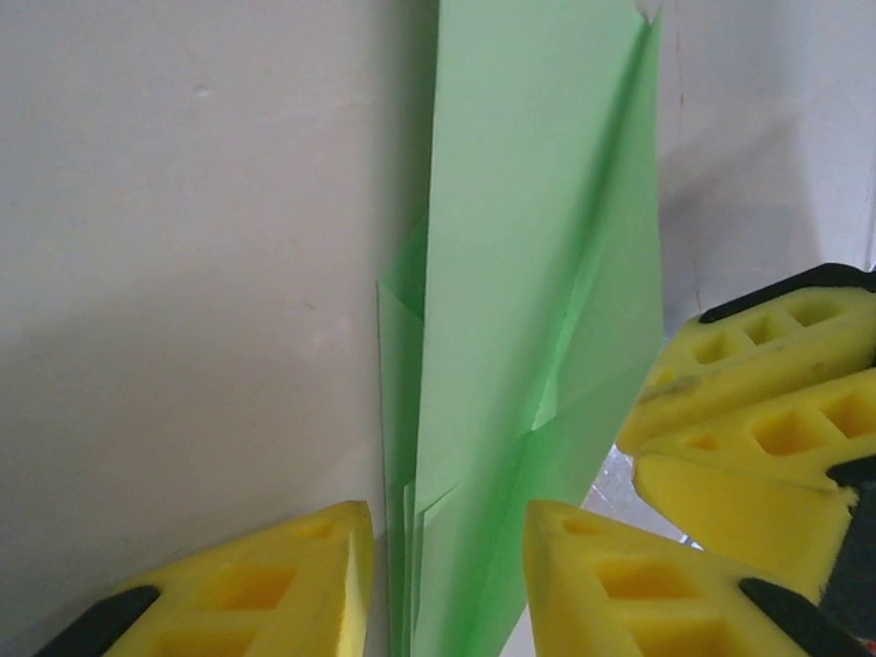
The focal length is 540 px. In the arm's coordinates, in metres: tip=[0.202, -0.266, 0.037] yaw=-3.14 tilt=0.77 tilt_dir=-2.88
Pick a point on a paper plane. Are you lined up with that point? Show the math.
Paper plane: pixel (520, 273)
Spot straight below the gripper: (373, 480)
Offset right in the image ≈ 0.044 m
Offset up in the image ≈ 0.037 m
Image right, in the arm's axes = (cos(yaw), sin(yaw)) = (cos(-3.14), sin(-3.14)) = (-1.000, -0.002)
Image up, in the arm's axes = (-sin(yaw), cos(yaw)) = (0.002, -1.000)
Move = offset right × image right + offset up × image up = 0.044 × (-1.000, -0.002) + 0.037 × (0.002, -1.000) = (-0.044, -0.037) m
Target = tip + move = (0.202, -0.266) + (-0.044, -0.037) = (0.158, -0.303) m
Distance to move = √((-0.044)² + (-0.037)²) = 0.057 m
Lined up (within 0.02 m)? 0.057 ≥ 0.02, so no
